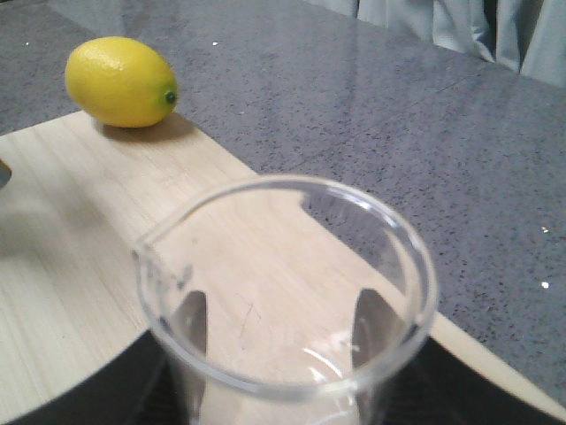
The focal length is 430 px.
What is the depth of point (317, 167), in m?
0.33
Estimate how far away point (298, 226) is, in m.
0.16
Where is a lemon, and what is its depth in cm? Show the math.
Location: (118, 79)
Edges: (65, 81), (175, 81)
Apparent span = 175 − 65 = 110 px
Actual span ≈ 7.7 cm
Distance = focal length × actual span ÷ apparent span = 430 × 7.7 ÷ 110 = 30.1 cm
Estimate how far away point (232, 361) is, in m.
0.12
